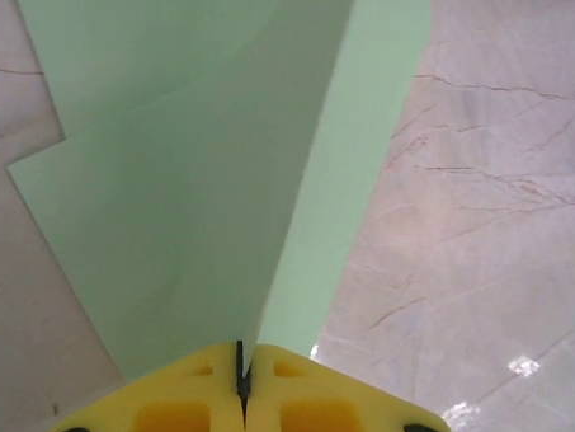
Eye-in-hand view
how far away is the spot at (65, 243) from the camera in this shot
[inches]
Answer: 3.5 in
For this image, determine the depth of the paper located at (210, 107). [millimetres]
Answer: 103 mm
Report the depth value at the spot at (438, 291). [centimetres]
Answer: 13.9 cm
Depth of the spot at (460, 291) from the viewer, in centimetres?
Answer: 14.4 cm
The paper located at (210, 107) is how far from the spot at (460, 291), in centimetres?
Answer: 8.7 cm
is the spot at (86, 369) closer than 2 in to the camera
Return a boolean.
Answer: False
